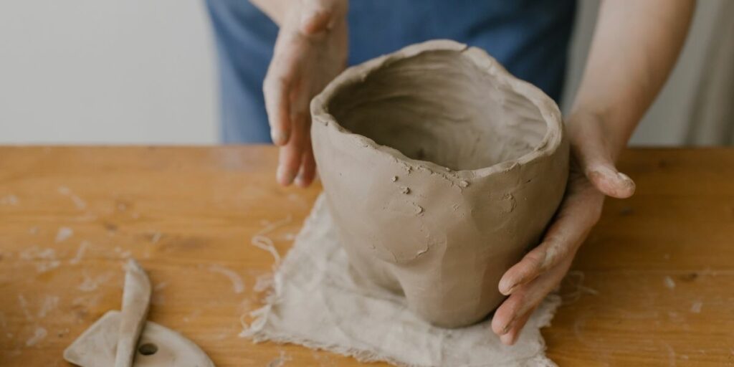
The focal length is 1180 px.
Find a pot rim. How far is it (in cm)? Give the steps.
Pixel: (484, 66)
Endpoints: (317, 94), (561, 121)
Apparent span = √((561 - 317)² + (121 - 94)²) = 245 px
Real span ≈ 19.0 cm
Distance from the camera = focal length × real span / apparent span = 1180 × 19.0 / 245 = 91.5 cm
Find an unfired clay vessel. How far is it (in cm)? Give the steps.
Pixel: (439, 173)
Endpoints: (408, 47), (477, 320)
Apparent span = √((477 - 408)² + (320 - 47)²) = 282 px
Real span ≈ 21.5 cm
Distance from the camera = focal length × real span / apparent span = 1180 × 21.5 / 282 = 90.0 cm
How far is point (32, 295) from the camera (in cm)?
97.1
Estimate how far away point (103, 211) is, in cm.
107.3
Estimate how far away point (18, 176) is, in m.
1.12
